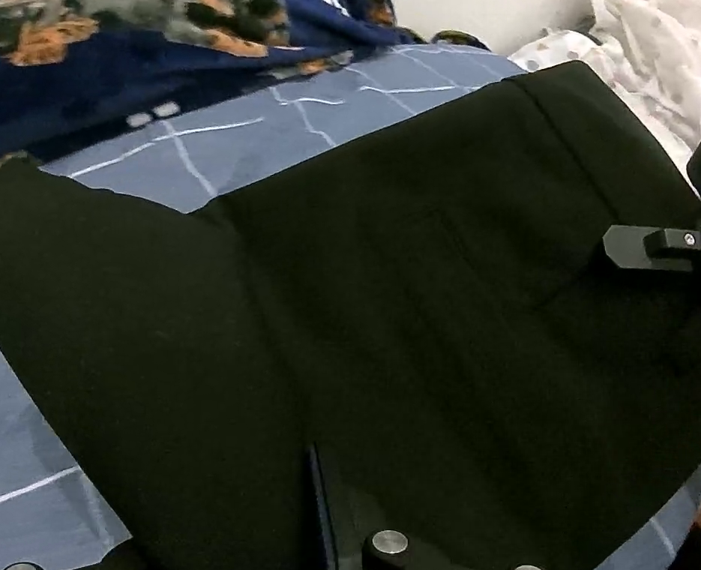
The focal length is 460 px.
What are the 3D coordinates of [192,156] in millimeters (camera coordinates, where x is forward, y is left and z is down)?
(338, 120, -103)

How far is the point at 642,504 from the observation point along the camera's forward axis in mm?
128

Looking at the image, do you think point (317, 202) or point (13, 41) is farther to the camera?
point (13, 41)

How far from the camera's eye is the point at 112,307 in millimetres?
114

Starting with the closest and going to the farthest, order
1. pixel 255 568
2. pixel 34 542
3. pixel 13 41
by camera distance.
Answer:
pixel 255 568, pixel 34 542, pixel 13 41

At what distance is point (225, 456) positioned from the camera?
0.335ft

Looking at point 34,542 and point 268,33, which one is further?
point 268,33

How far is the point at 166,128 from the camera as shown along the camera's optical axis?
1.188 ft

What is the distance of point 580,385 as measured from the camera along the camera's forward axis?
15.4cm

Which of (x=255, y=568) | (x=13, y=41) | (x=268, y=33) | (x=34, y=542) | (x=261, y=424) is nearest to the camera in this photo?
(x=255, y=568)

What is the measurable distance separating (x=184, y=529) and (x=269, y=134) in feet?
1.122

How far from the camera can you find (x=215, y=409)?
0.109 m

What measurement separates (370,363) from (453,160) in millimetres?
99

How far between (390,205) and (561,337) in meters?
0.086

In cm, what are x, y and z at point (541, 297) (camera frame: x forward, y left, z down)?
(17.0, -7.5, 0.3)

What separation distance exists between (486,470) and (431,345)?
48 mm

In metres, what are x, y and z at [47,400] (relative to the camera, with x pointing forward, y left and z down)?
(0.094, 0.075, 0.028)

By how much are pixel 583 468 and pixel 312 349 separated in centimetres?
10.5

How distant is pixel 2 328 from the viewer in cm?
9.9

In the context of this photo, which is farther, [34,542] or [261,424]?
[34,542]

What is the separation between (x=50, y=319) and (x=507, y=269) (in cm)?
15.9

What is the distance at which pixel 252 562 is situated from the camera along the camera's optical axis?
8.5cm

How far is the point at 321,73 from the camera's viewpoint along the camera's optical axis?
478mm
